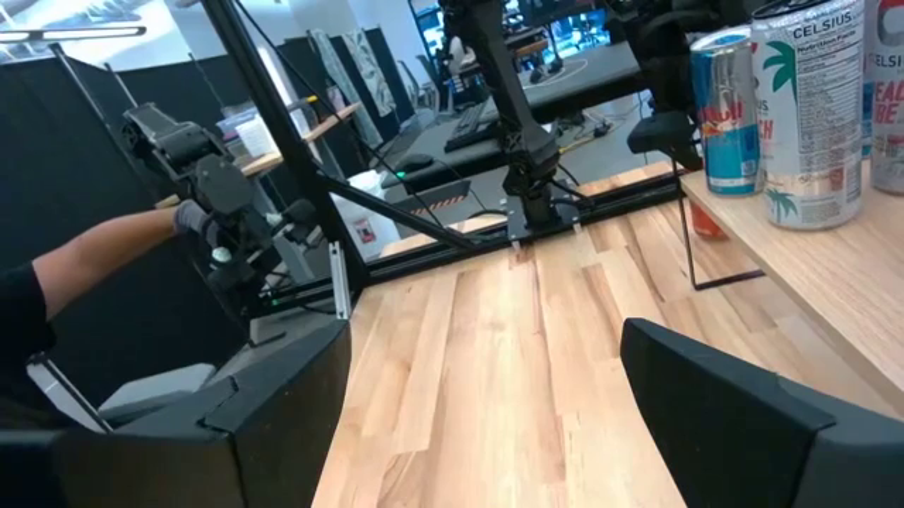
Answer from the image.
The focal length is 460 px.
Left or right of the claw is the white can at pixel (890, 107)?
(1) right
(2) left
(1)
how far is the white can at pixel (890, 107) in front of gripper along the direction its pointing
(1) 38 centimetres
(2) 23 centimetres
(2)
